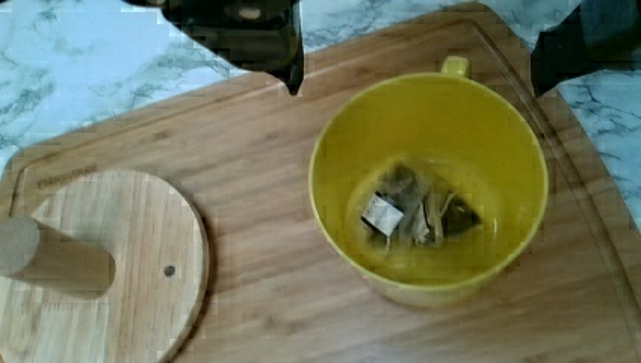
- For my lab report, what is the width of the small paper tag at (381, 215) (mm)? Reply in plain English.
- The small paper tag at (381, 215) has a width of 20 millimeters.
